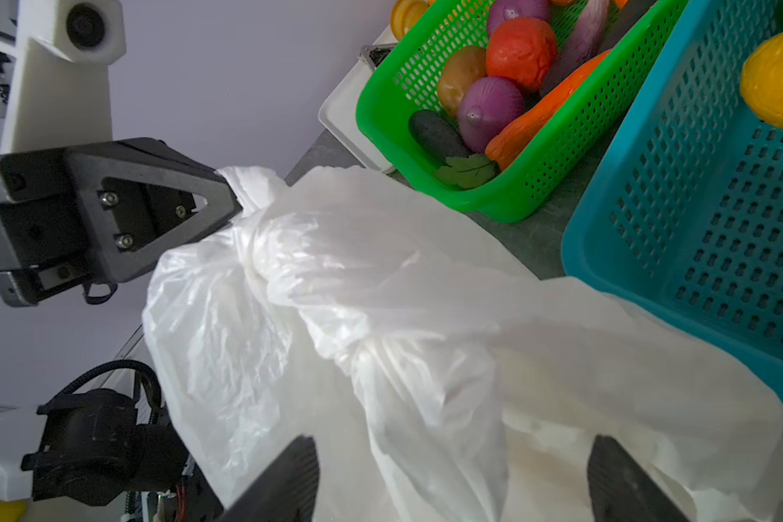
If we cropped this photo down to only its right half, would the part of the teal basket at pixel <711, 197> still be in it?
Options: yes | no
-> yes
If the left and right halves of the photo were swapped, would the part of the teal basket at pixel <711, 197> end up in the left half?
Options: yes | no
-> yes
